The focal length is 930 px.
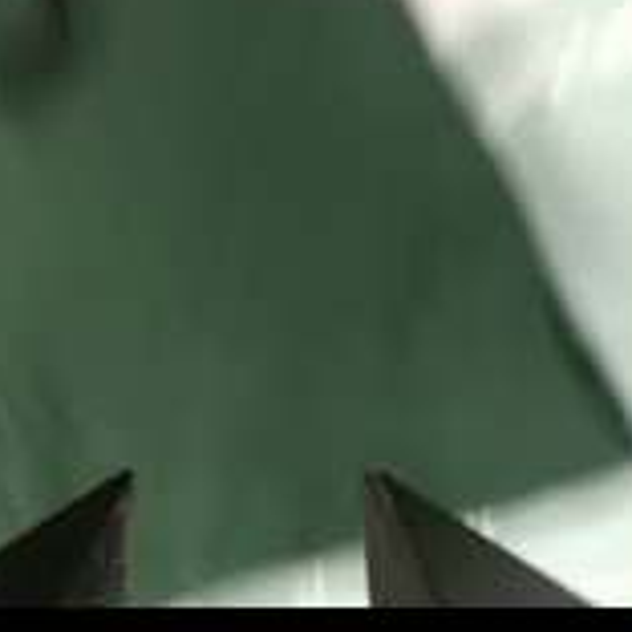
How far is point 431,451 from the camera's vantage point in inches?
10.60

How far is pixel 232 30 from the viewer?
0.278m

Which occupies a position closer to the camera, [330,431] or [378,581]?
[378,581]

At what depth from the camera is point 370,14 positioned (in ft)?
0.824

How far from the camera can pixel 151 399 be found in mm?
333

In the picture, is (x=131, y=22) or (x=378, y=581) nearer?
(x=378, y=581)

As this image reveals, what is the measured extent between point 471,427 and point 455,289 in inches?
1.52

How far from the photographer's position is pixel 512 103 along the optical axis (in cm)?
23.5

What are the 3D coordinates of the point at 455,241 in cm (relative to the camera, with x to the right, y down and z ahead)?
(3.7, -2.0, 25.1)

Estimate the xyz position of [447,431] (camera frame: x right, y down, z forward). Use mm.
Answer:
(37, 33, 265)

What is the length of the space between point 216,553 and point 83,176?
5.65 inches

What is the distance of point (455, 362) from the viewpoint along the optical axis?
25.9 cm

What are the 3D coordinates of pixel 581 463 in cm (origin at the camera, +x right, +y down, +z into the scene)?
(6.8, 3.8, 24.4)

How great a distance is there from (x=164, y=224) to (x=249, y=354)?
5.3 cm

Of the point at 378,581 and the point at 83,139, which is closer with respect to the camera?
the point at 378,581

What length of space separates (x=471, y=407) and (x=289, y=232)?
75mm

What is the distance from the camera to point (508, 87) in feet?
0.769

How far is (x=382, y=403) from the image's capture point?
0.276 m

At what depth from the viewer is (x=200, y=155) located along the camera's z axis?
0.970 feet

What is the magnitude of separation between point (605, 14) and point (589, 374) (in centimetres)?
8.6

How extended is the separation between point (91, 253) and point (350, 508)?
0.132 metres
